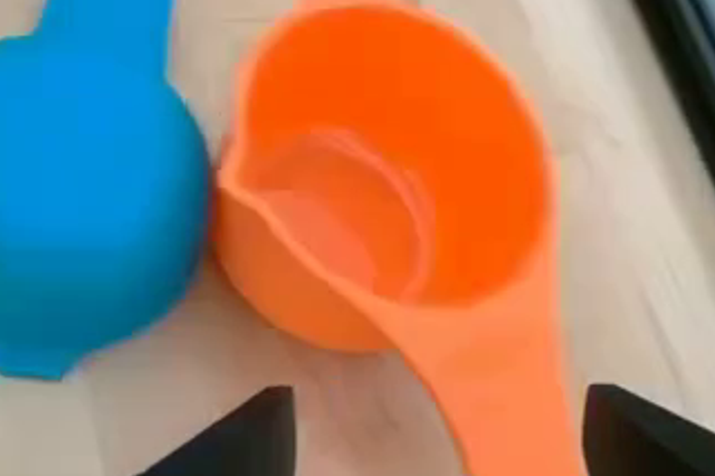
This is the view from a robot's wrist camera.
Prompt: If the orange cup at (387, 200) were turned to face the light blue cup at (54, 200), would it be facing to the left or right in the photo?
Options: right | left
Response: left

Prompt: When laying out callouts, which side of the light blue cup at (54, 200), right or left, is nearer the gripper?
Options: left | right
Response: right

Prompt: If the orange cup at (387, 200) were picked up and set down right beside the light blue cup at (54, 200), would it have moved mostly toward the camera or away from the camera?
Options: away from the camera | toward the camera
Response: toward the camera

